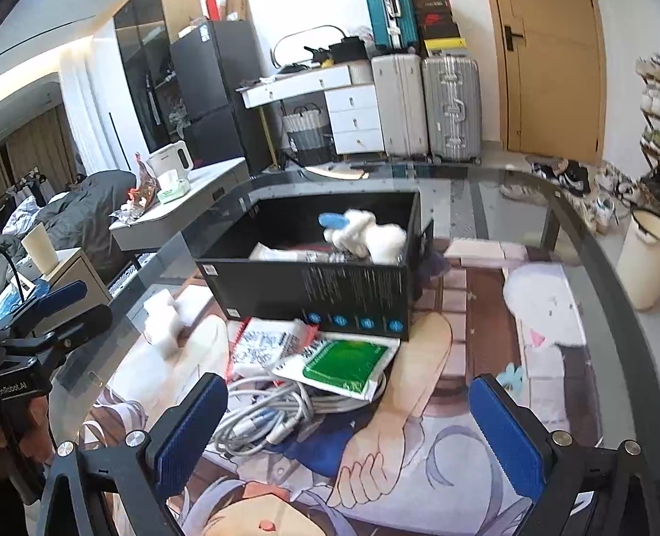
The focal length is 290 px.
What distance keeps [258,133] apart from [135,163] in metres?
1.67

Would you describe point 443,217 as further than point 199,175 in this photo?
No

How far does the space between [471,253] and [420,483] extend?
235 millimetres

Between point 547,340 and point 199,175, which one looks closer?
point 547,340

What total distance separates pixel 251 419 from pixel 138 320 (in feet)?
0.82

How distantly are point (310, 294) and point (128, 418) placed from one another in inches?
8.26

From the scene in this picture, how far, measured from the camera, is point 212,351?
24.9 centimetres

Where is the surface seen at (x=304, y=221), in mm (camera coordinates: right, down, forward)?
(-28, -50, 317)

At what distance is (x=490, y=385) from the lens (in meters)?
0.09

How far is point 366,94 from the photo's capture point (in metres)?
1.65

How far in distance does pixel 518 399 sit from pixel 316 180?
0.54 m

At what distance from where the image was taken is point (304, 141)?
2069mm

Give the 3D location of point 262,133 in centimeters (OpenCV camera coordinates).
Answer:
(-57.4, -113.6, 224.1)

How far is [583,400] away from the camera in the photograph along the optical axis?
0.13 meters

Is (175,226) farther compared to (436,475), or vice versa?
(175,226)

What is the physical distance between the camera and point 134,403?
0.691 ft

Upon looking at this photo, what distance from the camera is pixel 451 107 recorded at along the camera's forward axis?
1.47 m

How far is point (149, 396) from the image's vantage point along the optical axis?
21.6 centimetres

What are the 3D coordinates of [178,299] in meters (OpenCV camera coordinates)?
(-0.190, 0.035, 0.330)

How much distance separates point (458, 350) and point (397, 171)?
44.4cm

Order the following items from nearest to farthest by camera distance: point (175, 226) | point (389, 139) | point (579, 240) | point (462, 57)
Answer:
1. point (579, 240)
2. point (175, 226)
3. point (462, 57)
4. point (389, 139)

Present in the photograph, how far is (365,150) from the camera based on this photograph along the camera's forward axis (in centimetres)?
192.3

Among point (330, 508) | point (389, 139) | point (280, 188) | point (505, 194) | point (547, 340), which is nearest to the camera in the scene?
point (330, 508)
